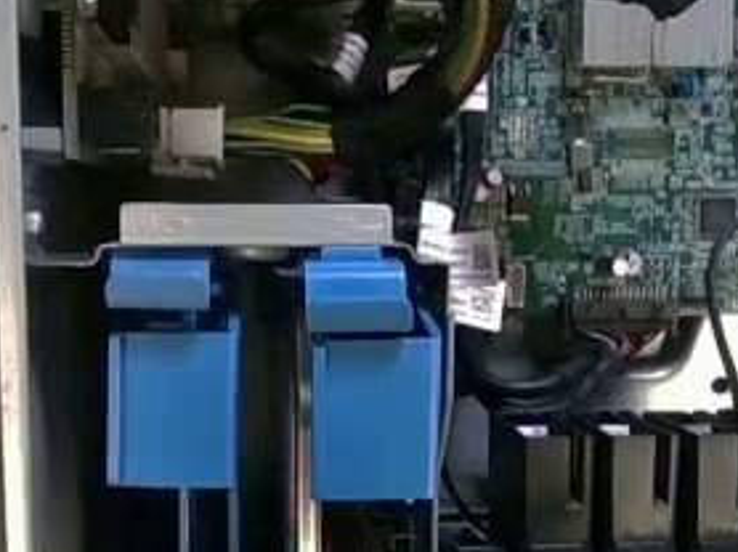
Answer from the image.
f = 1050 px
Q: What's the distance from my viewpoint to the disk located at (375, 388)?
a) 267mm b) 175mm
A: b
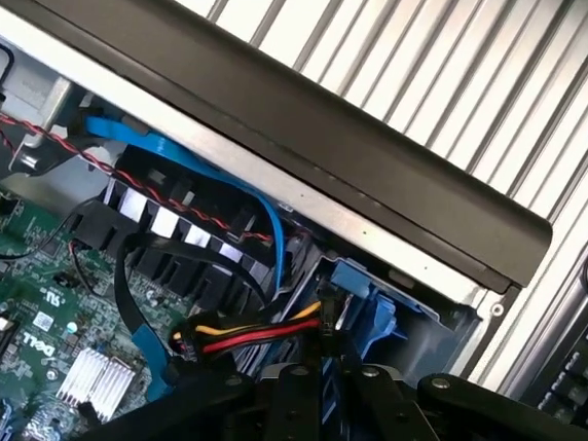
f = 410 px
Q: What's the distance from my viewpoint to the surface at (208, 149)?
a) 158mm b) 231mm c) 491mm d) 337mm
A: a
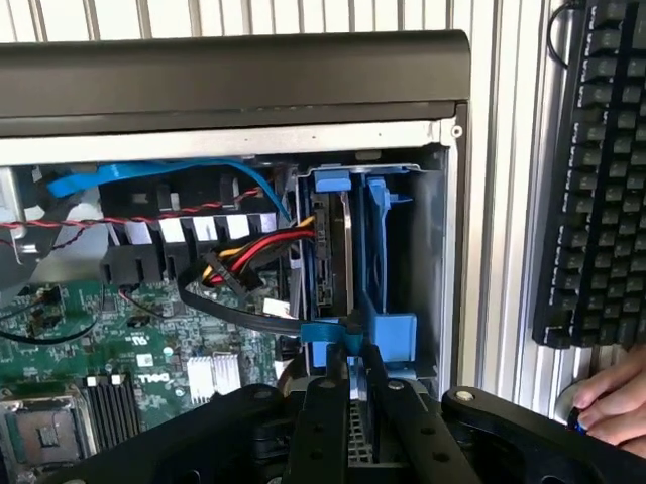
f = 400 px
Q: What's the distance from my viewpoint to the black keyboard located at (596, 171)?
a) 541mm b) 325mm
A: b
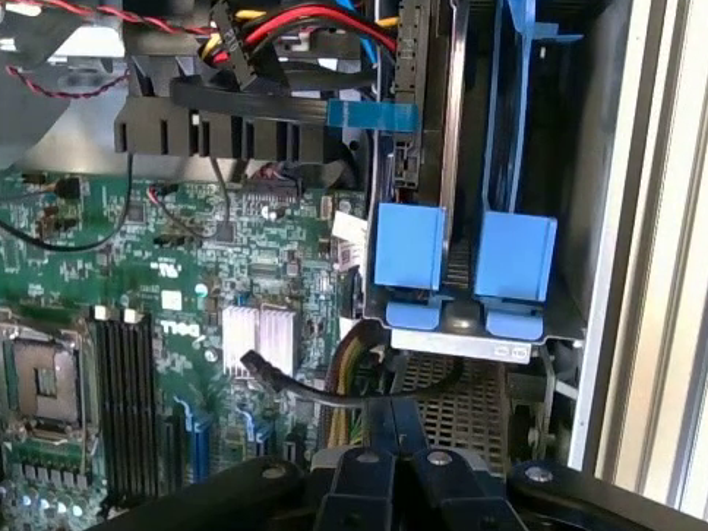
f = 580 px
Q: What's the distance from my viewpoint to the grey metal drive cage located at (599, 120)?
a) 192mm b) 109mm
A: a
